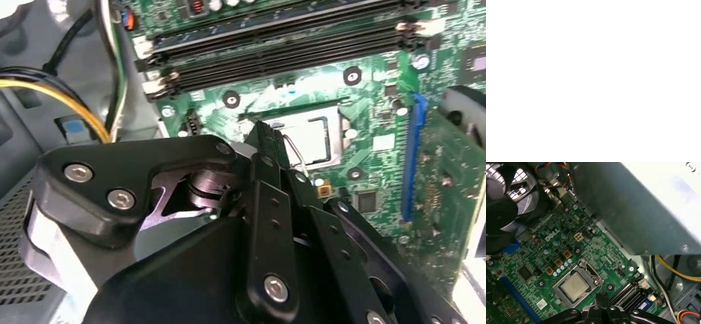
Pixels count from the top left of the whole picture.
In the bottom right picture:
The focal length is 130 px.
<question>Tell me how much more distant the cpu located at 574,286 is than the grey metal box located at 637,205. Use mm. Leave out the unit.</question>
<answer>107</answer>
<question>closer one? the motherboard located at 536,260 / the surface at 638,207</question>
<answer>surface at 638,207</answer>
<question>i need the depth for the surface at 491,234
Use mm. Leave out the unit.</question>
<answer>144</answer>
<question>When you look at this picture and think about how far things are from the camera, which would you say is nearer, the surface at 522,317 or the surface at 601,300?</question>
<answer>surface at 601,300</answer>
